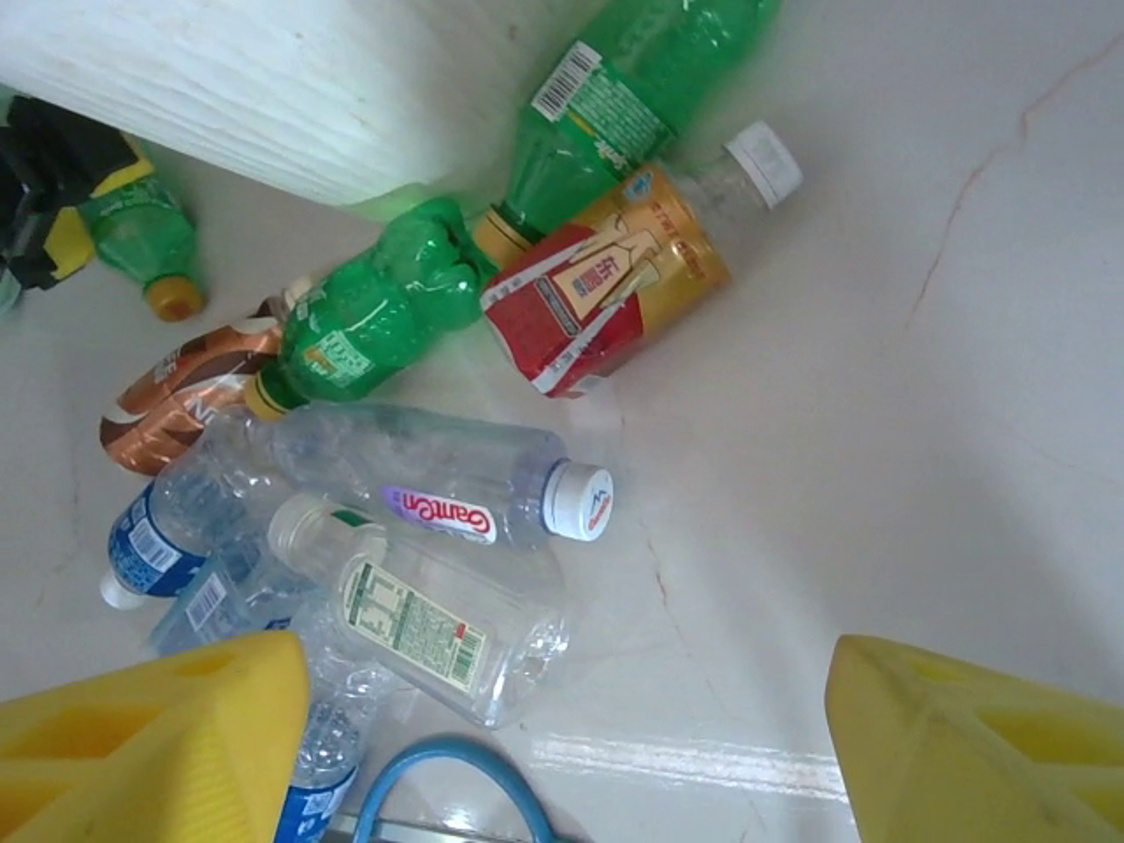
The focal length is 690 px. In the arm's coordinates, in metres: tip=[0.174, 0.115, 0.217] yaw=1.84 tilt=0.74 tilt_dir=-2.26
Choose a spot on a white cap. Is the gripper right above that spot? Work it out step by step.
White cap: at (766, 164)
Going straight down, the gripper lands at: (807, 562)
Gap right in the picture ≈ -0.002 m
Gap up in the picture ≈ 0.150 m
Picture right, in the arm's axes = (cos(yaw), sin(yaw)) = (cos(1.84), sin(1.84)) = (-0.266, 0.964)
Picture up, in the arm's axes = (-sin(yaw), cos(yaw)) = (-0.964, -0.266)
Move = gap right × picture right + gap up × picture up = -0.002 × (-0.266, 0.964) + 0.150 × (-0.964, -0.266) = (-0.144, -0.042) m
Target = tip + move = (0.174, 0.115) + (-0.144, -0.042) = (0.030, 0.073) m
Distance to move = √((-0.144)² + (-0.042)²) = 0.150 m
Lined up (within 0.02 m)? 0.150 ≥ 0.02, so no
